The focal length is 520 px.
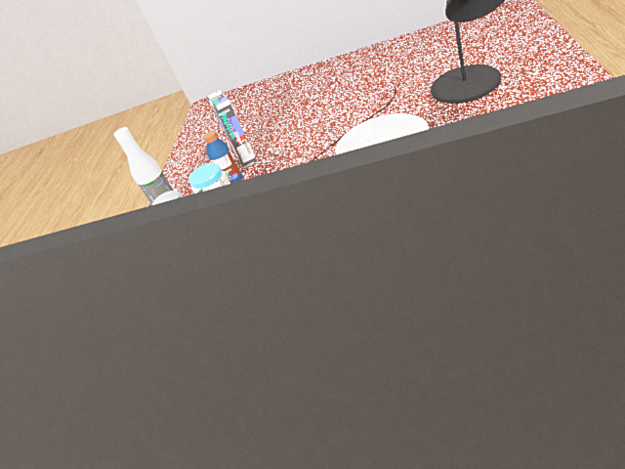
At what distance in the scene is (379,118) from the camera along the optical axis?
3.923 ft

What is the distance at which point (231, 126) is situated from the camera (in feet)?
3.967

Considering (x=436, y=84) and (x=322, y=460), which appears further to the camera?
(x=436, y=84)

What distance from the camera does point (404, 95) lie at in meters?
1.289

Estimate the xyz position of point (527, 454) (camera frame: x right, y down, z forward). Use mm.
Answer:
(214, 219, 516)

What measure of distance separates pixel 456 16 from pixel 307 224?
756 mm

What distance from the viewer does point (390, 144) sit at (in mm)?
311

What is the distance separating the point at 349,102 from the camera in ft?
4.465

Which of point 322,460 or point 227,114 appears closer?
point 322,460

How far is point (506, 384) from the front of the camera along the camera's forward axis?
1.444 ft

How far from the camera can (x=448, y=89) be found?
47.34 inches

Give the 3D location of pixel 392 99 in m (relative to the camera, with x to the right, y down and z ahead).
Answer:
(0.198, -0.336, 1.289)

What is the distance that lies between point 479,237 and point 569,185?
62 millimetres

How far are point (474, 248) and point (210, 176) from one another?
28.11 inches

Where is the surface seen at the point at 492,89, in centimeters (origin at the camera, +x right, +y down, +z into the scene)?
(40.3, -32.4, 115.9)

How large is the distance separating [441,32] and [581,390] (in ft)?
4.216

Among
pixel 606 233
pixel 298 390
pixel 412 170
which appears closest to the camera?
pixel 412 170

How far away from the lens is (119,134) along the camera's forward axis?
3.501 ft

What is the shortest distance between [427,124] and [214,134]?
0.469 meters

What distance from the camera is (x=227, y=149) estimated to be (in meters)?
1.189

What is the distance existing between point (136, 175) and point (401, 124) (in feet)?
1.947

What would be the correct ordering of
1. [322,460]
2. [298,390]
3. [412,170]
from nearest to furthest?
[412,170], [298,390], [322,460]

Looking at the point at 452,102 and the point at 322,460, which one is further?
the point at 452,102
